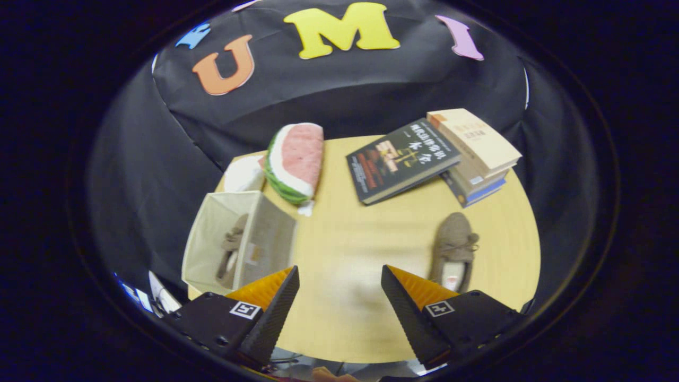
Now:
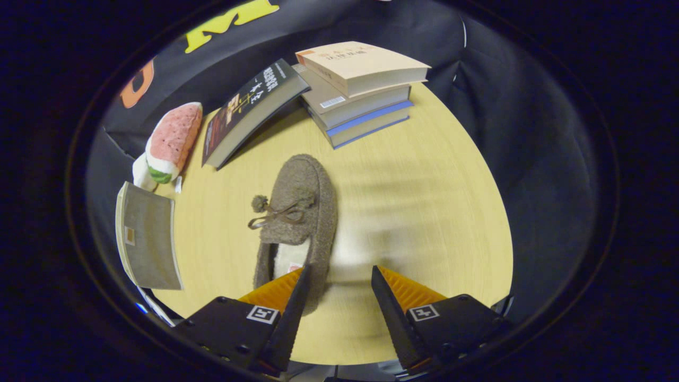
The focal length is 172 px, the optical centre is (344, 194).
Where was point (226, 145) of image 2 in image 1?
[390, 190]
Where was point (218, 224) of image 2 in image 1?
[371, 253]
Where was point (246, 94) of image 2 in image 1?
[405, 147]
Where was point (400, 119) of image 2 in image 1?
[496, 190]
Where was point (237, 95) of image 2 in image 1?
[388, 143]
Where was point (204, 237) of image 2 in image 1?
[347, 263]
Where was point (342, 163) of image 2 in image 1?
[469, 218]
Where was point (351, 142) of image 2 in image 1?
[472, 205]
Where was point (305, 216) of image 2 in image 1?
[471, 249]
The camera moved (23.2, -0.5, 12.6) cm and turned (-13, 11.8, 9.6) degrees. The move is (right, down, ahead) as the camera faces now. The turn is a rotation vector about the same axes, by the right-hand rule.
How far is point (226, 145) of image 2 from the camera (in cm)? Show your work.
In image 1: (390, 190)
Lens distortion: too large to triangulate
Depth by eye: about 24.5 cm
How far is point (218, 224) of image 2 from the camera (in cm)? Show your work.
In image 1: (371, 253)
Lens distortion: too large to triangulate
Depth by eye: about 24.7 cm
